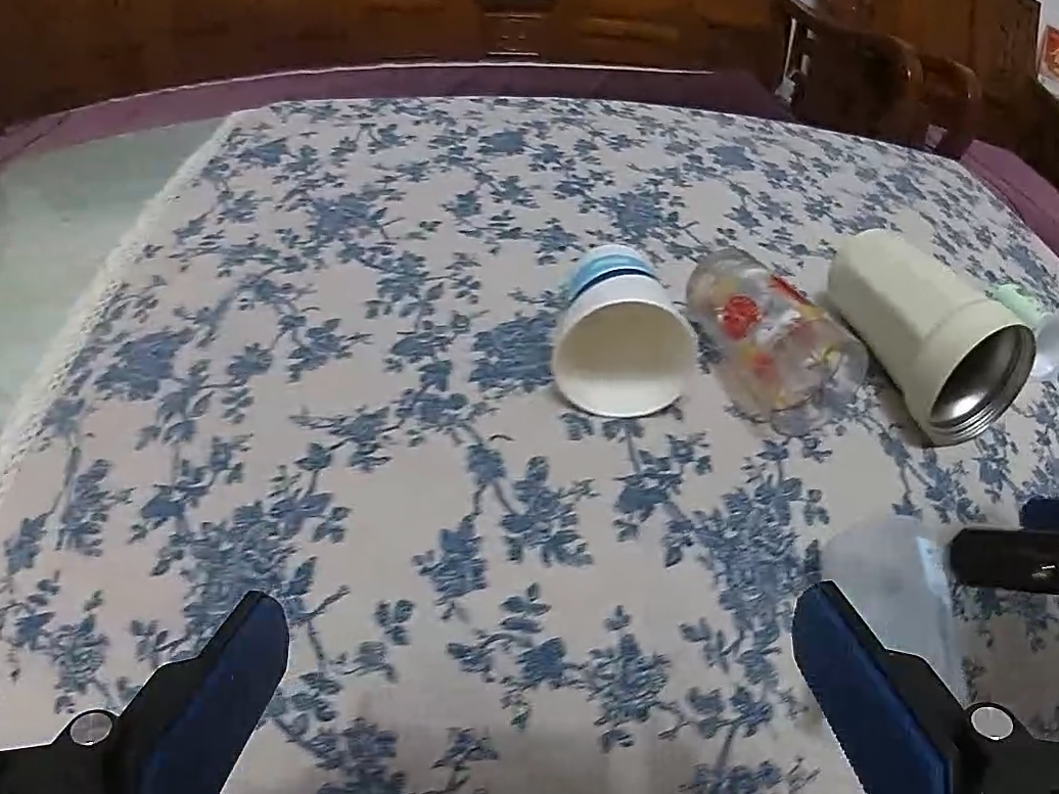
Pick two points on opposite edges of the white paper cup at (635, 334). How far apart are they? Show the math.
Physical size ≈ 6.7 cm
Opposite edges: (559, 322), (695, 345)
Size in the image = √((695 − 559)² + (345 − 322)²) = 138 px
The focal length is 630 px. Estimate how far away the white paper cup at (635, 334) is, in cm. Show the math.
Distance from the camera = focal length × physical size / size in the image = 630 × 6.7 / 138 = 30.6 cm
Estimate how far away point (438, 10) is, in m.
1.114
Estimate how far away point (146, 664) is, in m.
0.211
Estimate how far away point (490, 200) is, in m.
0.480
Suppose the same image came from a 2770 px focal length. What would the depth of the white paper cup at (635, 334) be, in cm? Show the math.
Distance from the camera = focal length × physical size / size in the image = 2770 × 6.7 / 138 = 134.5 cm
